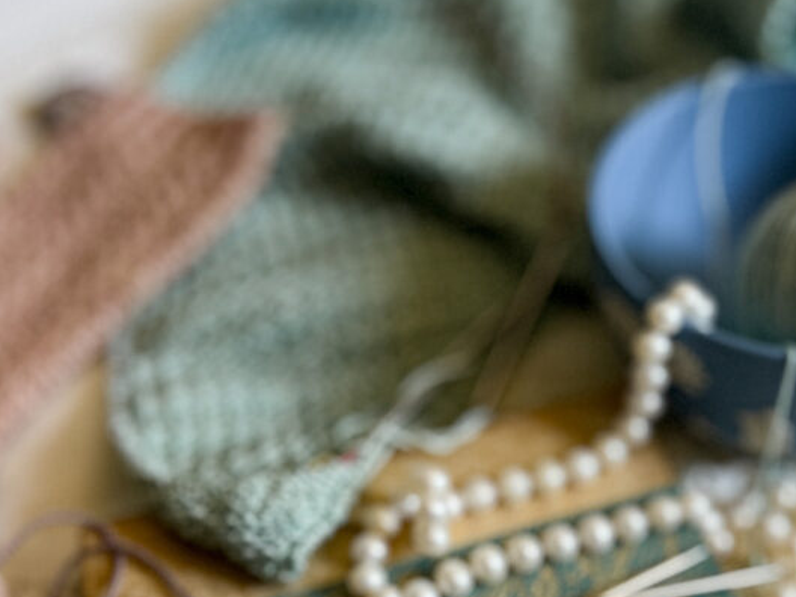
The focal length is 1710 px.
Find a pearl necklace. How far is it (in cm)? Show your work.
Location: (555, 478)
Edge pixels: (347, 585), (792, 483)
Apparent span = √((792 − 347)² + (585 − 483)²) = 457 px
True span ≈ 12.5 cm
Distance from the camera = focal length × true span ÷ apparent span = 1710 × 12.5 ÷ 457 = 46.8 cm
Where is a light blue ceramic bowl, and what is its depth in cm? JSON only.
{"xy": [759, 166], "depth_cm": 54.5}
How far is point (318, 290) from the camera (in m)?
0.529
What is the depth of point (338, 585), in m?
0.452
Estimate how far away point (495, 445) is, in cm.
49.4
